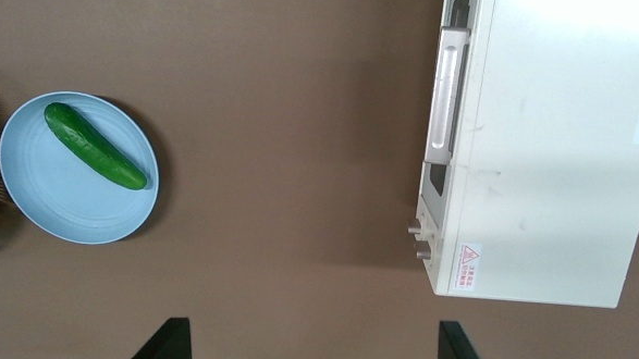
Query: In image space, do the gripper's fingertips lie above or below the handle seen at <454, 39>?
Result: below
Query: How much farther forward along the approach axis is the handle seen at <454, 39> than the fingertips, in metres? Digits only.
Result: 0.26
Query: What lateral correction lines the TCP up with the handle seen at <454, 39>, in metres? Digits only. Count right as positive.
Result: 0.11
